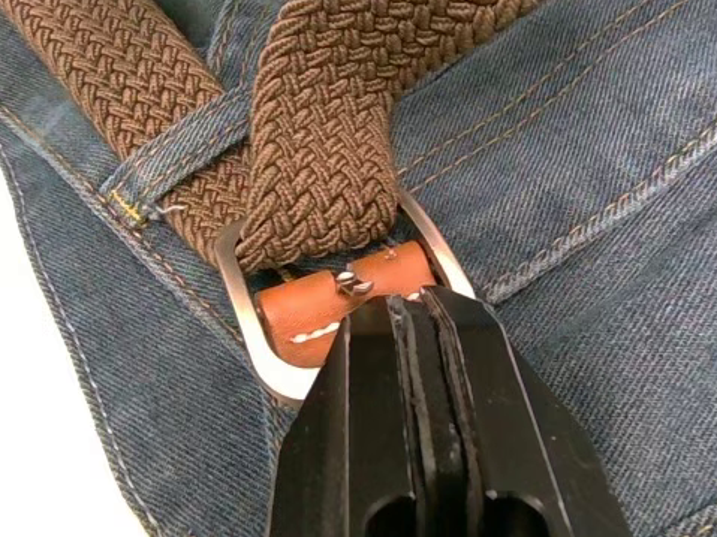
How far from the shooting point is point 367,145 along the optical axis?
0.11 metres

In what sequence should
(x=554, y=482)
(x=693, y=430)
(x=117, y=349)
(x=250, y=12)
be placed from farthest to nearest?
(x=250, y=12) → (x=117, y=349) → (x=693, y=430) → (x=554, y=482)

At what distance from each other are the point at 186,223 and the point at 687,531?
0.10m

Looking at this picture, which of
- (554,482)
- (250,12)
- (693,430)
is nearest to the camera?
(554,482)

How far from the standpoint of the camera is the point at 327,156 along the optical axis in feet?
0.35

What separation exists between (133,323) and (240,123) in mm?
48

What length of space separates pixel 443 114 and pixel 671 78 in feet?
0.18

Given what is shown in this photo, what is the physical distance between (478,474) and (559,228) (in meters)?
0.08

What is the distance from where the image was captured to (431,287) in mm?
85

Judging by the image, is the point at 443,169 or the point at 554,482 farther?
the point at 443,169

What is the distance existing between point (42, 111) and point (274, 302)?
0.323ft

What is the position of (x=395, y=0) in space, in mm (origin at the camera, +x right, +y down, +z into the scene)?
(6, -42, 91)

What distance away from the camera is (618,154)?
13.0cm

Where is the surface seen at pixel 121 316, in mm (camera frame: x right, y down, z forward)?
(-50, 10, 126)

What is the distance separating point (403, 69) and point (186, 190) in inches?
2.00

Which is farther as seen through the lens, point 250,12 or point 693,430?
point 250,12

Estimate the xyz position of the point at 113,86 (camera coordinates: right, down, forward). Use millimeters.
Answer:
(-56, -41, 133)

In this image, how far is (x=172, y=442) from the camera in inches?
4.30

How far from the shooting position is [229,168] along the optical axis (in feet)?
0.41

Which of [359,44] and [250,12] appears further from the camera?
[250,12]

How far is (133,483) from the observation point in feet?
0.35

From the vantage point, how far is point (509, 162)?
0.445 feet

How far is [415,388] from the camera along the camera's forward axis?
0.221ft
